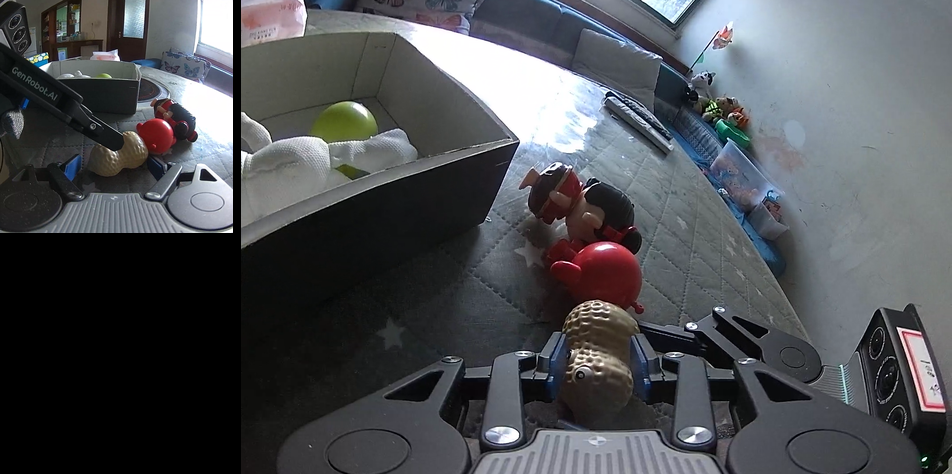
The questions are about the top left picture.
Prompt: From this vantage point, how far off is the pink bag @ (107, 55) (metres)? Roughly is fine. Just the number.
Response: 0.54

Prompt: What's the distance between pixel (99, 101) and the butterfly cushion @ (183, 64) (metres)? Roughly is fine. Just the number.
Response: 1.59

Prompt: Guess how far the tan peanut toy @ (119, 157) is from the lens. Answer in metres. Roughly is fine. Just the number.
Response: 0.13

Prompt: Compare the depth of the red round toy @ (157, 135) and the round black plate @ (149, 89); which is closer to the camera?
Response: red round toy

Prompt: Tell me the distance from the viewpoint to the red-and-black figurine @ (177, 115). Answer in metres. Roughly is fine. Just the number.
Response: 0.19

Prompt: 2 metres — is the butterfly cushion @ (183, 64) closer than that to the camera? Return a boolean.
Response: True

